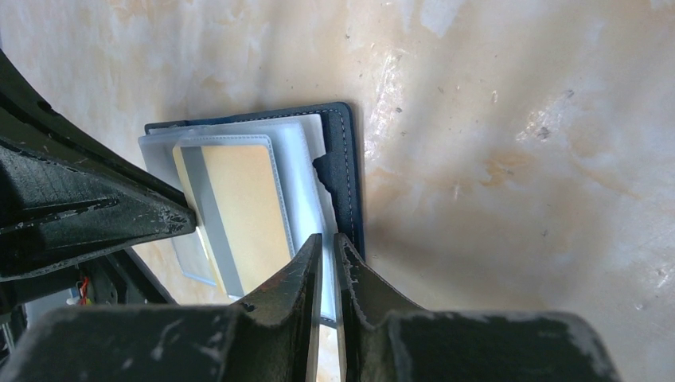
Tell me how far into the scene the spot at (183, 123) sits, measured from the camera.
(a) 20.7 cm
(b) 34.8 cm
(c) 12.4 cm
a
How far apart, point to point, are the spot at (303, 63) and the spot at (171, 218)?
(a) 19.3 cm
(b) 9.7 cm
b
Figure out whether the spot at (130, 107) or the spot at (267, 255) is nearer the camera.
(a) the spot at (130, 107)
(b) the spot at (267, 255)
b
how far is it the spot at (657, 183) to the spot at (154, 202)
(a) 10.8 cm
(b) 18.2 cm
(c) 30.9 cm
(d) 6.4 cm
b
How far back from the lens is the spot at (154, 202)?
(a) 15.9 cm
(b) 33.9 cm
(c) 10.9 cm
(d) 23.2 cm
a
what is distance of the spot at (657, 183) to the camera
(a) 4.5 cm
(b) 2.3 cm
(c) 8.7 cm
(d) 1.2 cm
c
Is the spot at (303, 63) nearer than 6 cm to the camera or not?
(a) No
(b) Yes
a
